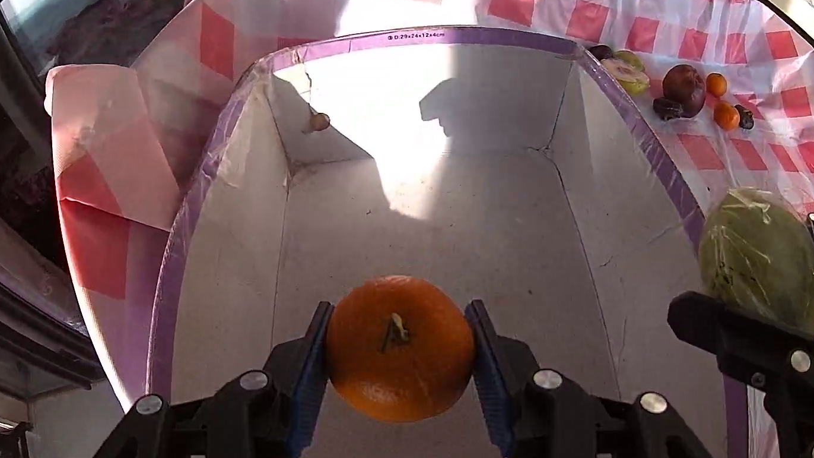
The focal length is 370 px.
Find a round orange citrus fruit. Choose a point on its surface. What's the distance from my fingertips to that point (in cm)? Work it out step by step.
Where the fingertips would meet: at (401, 317), depth: about 13.1 cm
Round orange citrus fruit: at (398, 344), depth: about 8.8 cm
Forward = object depth - fingertip depth = 8.8 - 13.1 = -4.3 cm
Right of the fingertips: about -0.1 cm
Down from the fingertips: about -0.4 cm
Straight-line distance = sqrt(forward^2 + right^2 + down^2) = sqrt((-4.3)^2 + (-0.1)^2 + (-0.4)^2) = 4.3 cm
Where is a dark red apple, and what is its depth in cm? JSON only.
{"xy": [682, 84], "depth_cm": 32.4}
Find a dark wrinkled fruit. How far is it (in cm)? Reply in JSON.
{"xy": [665, 108], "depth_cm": 33.1}
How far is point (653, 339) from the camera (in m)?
0.175
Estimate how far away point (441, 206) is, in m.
0.294
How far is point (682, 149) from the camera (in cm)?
32.0
